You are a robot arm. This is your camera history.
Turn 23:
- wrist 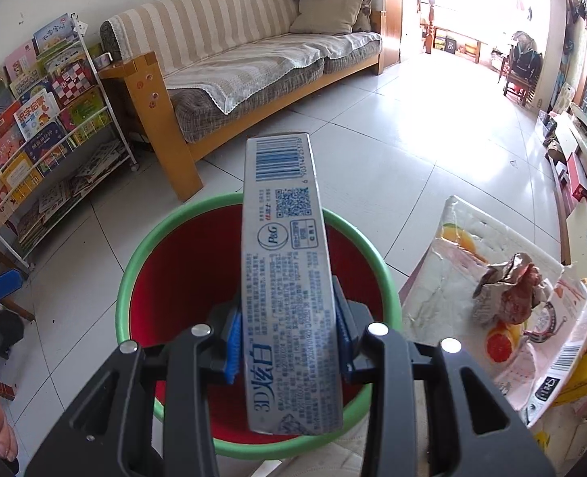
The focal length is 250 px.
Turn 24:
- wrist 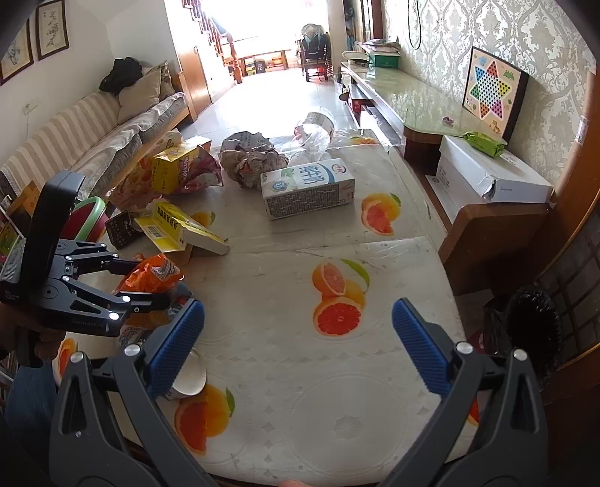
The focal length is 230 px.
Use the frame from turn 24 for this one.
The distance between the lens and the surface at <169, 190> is 301 mm.
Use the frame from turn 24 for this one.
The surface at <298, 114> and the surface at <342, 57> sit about 1588 mm from each other.
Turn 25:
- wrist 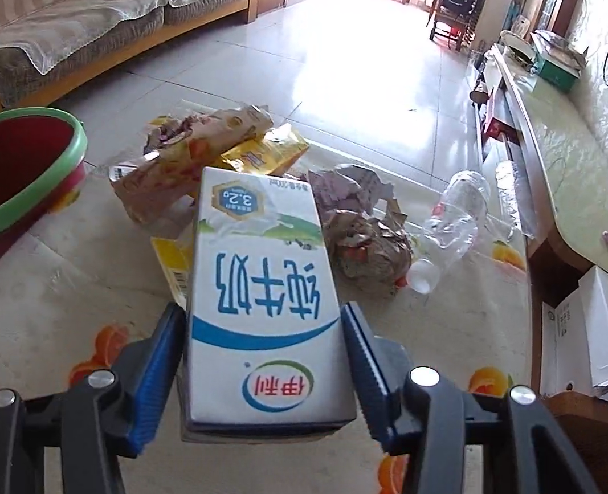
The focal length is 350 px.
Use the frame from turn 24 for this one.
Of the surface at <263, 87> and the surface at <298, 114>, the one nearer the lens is the surface at <298, 114>.
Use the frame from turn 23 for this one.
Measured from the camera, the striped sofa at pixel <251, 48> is 1059 mm away.
